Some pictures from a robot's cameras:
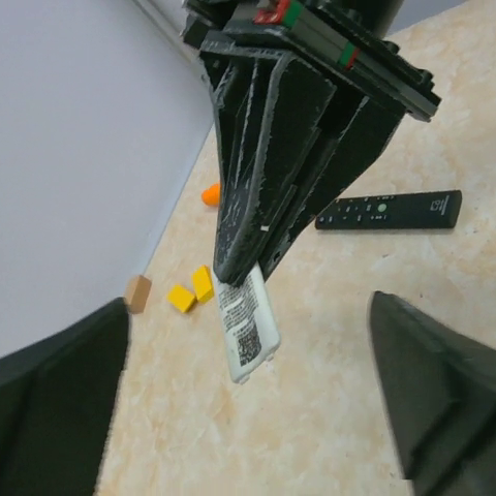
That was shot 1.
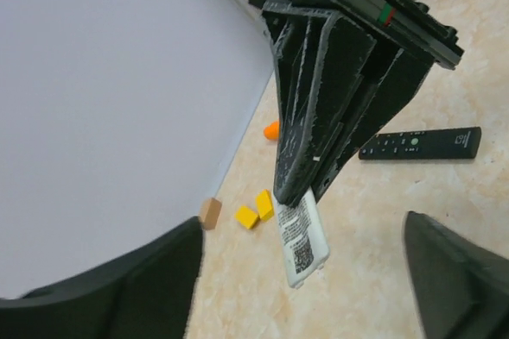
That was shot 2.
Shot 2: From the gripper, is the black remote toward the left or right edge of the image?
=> Right.
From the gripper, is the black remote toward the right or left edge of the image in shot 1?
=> Right.
